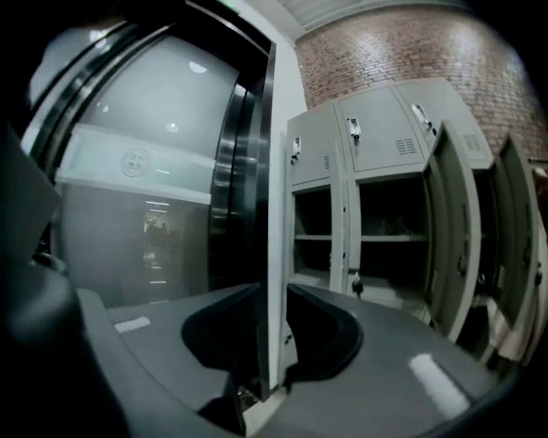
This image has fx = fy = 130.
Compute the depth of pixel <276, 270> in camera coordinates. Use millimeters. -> 620 millimeters
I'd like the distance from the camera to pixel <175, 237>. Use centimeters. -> 47 centimeters
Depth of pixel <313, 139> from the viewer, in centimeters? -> 57 centimeters
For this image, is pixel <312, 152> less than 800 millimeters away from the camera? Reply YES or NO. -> YES
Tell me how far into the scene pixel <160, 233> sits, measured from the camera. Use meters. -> 0.42 meters
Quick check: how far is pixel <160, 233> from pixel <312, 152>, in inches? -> 30 inches
